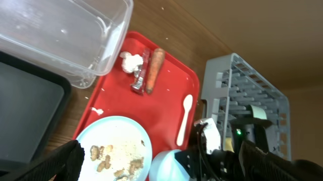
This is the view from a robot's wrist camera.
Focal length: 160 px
Where's the bins located at (x=55, y=33) relative to the claw, left or right?
1: right 2: left
2
How much farther forward along the gripper's axis is the bins located at (x=55, y=33) than the fingertips?
1: 11.1 in 2: 19.0 in 3: 32.4 in
1
Up or down, going by the wrist camera, to point the end effector at the bins located at (x=55, y=33)?
1: up 2: down
1
